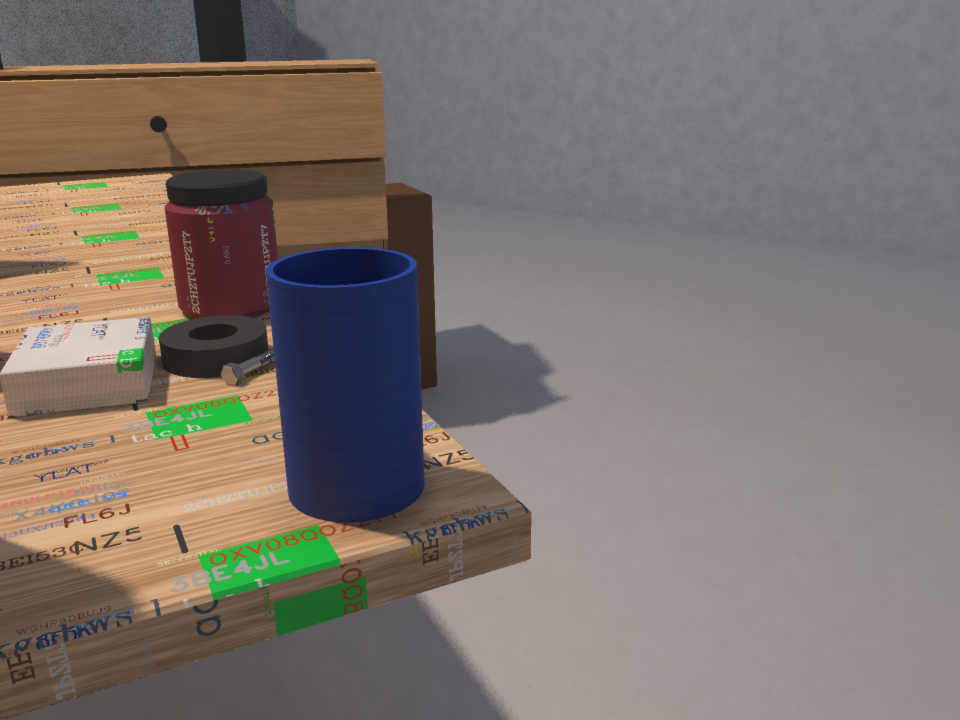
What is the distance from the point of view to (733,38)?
355.0 centimetres

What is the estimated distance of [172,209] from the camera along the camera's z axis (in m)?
0.65

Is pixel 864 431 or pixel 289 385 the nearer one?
pixel 289 385

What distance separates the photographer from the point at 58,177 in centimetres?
155.3

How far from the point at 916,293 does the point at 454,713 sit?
8.021 ft

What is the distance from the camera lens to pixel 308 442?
395 millimetres

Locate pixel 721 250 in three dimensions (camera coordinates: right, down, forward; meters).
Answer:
(0.970, -0.440, 3.565)

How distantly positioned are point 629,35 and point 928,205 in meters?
1.39

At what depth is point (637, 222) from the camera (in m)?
4.01

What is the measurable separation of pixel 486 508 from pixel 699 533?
131.8cm

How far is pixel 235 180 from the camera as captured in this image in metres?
0.65

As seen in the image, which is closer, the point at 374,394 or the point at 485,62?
the point at 374,394

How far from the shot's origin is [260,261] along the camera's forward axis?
66.6 cm

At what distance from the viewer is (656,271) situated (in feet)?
10.79

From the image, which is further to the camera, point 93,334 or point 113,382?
point 93,334

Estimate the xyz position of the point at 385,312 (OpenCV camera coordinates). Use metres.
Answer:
(-0.040, -0.020, 0.377)

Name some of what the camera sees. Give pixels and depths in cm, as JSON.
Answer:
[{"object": "jar", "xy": [221, 241], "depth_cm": 64.5}]

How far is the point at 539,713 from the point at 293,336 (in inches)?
39.31
